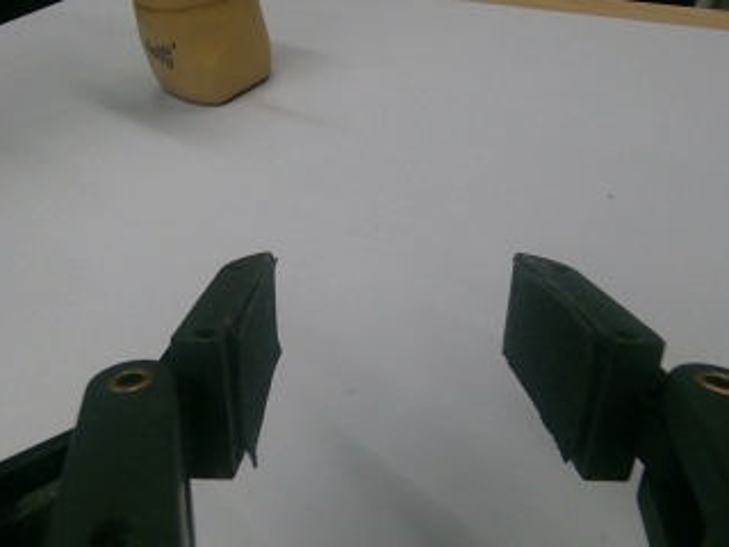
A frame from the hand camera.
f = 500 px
Prompt: How far away does point (247, 356) sit from the point where this was shot? (Unit: cm)
Response: 8

Prompt: How much farther into the scene does the cup seen at (203, 53) lie than point (488, 427)? (Unit: cm)
Response: 14

Prompt: Given point (12, 242) and point (652, 324), return the one closer to the camera.
Response: point (652, 324)

Prompt: Say the depth of point (408, 272). (Unit: cm)
Response: 19

Prompt: point (226, 33) further from lens than point (121, 399)
(Y/N)
Response: Y.

